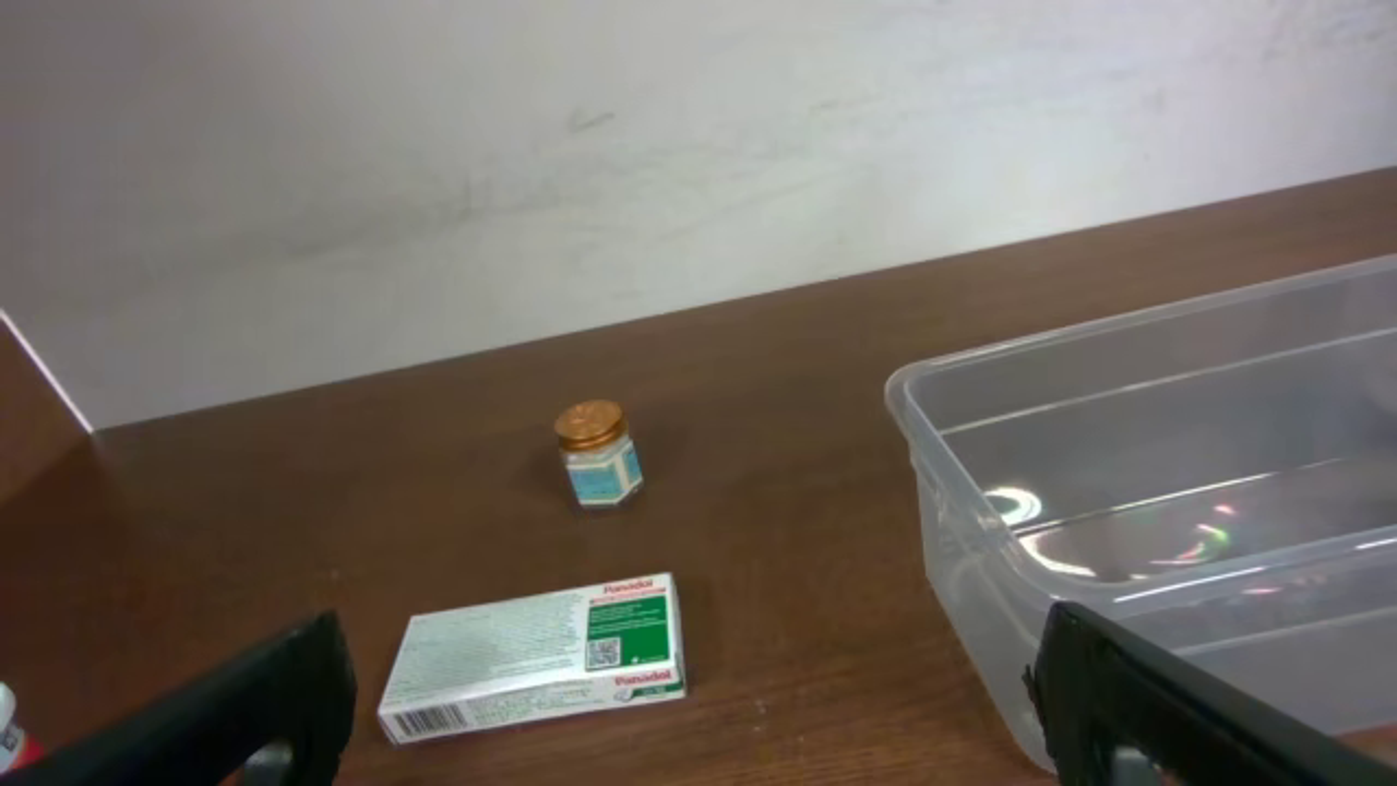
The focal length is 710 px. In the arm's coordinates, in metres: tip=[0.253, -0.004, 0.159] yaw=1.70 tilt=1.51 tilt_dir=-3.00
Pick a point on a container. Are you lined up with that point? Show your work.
Container: at (1157, 446)
Where the gripper would land if it went straight down: below the picture
Offset right in the picture ≈ 0.191 m
Offset up in the picture ≈ 0.207 m
Picture right, in the arm's axes = (cos(yaw), sin(yaw)) = (cos(1.70), sin(1.70)) = (-0.129, 0.992)
Picture up, in the arm's axes = (-sin(yaw), cos(yaw)) = (-0.992, -0.129)
Move = offset right × picture right + offset up × picture up = 0.191 × (-0.129, 0.992) + 0.207 × (-0.992, -0.129) = (-0.230, 0.163) m
Goal = tip + move = (0.253, -0.004) + (-0.230, 0.163) = (0.023, 0.159) m
Length of the move = √((-0.230)² + 0.163²) = 0.282 m
Lined up (within 0.02 m)? 0.282 ≥ 0.02, so no
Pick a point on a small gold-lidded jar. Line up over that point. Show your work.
Small gold-lidded jar: at (594, 435)
Where the gripper would land if it went straight down: below the picture
Offset right in the picture ≈ -0.080 m
Offset up in the picture ≈ 0.260 m
Picture right, in the arm's axes = (cos(yaw), sin(yaw)) = (cos(1.70), sin(1.70)) = (-0.129, 0.992)
Picture up, in the arm's axes = (-sin(yaw), cos(yaw)) = (-0.992, -0.129)
Move = offset right × picture right + offset up × picture up = -0.080 × (-0.129, 0.992) + 0.260 × (-0.992, -0.129) = (-0.248, -0.113) m
Goal = tip + move = (0.253, -0.004) + (-0.248, -0.113) = (0.005, -0.117) m
Length of the move = √((-0.248)² + (-0.113)²) = 0.273 m
Lined up already (within 0.02 m)? 0.273 ≥ 0.02, so no
